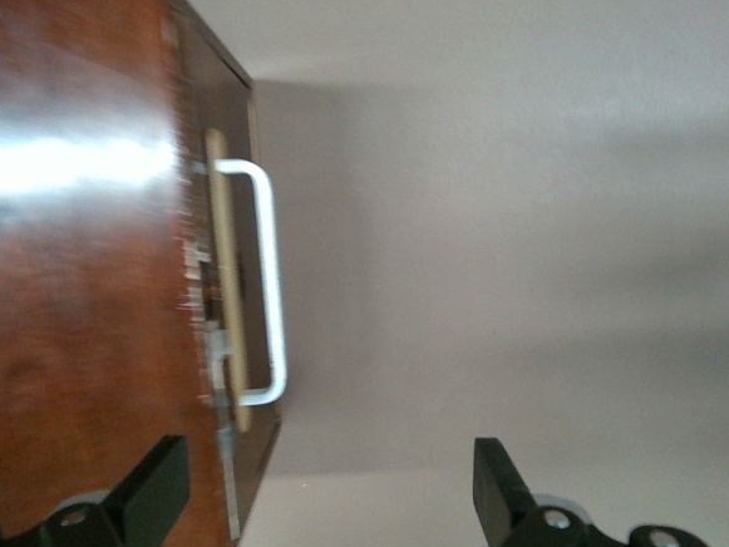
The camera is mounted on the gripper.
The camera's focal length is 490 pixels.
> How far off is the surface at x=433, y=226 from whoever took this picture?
47.8 cm
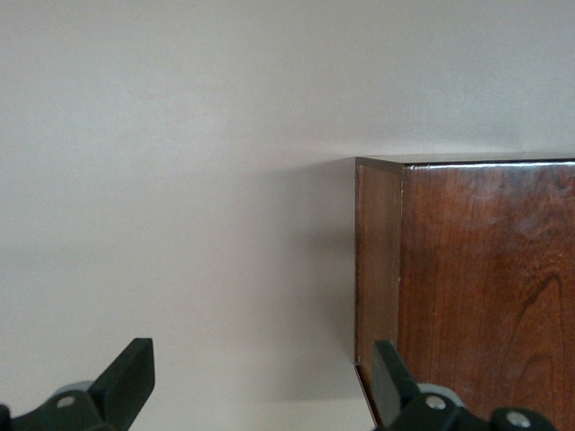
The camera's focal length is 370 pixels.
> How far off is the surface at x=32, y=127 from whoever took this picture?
53.7 cm
